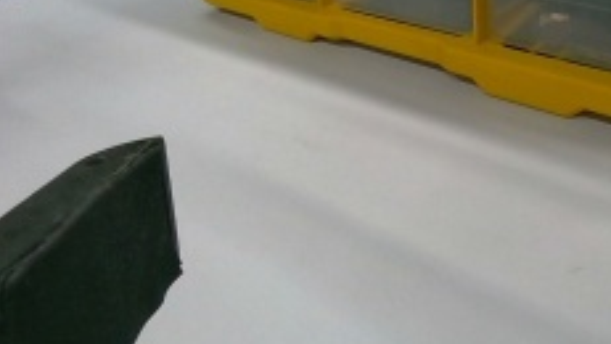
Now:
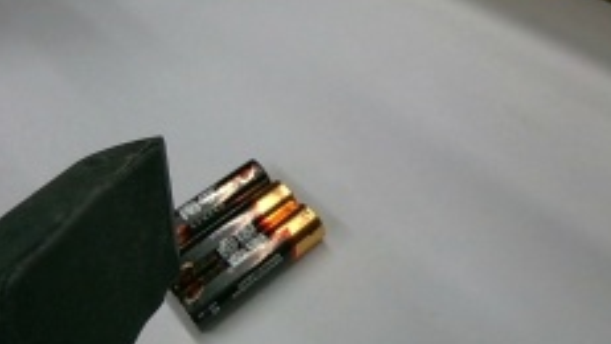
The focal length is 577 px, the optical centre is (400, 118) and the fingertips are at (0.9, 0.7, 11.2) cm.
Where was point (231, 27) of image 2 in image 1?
[94, 111]
